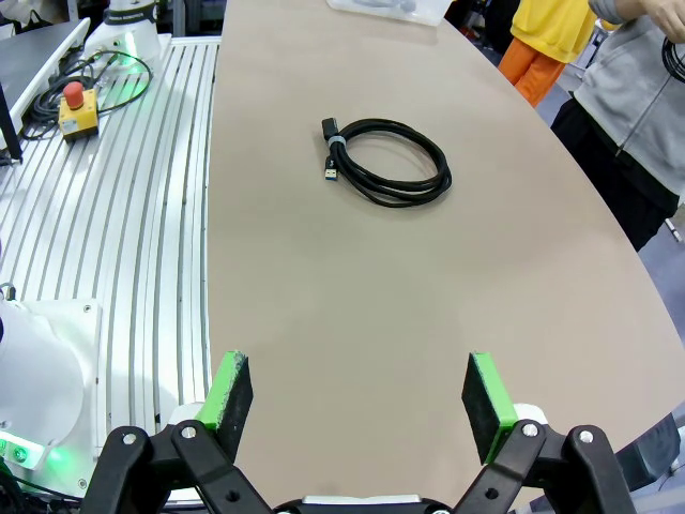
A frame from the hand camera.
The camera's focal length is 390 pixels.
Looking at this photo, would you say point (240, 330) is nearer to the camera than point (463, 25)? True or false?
true
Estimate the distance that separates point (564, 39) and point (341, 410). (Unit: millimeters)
Close to 1876 mm.
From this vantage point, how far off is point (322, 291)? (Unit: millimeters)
Roughly 335 mm.
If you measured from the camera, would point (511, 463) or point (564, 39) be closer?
Pretty sure it's point (511, 463).
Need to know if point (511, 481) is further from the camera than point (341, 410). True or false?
false
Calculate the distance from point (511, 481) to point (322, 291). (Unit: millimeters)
Around 269 mm, point to point.
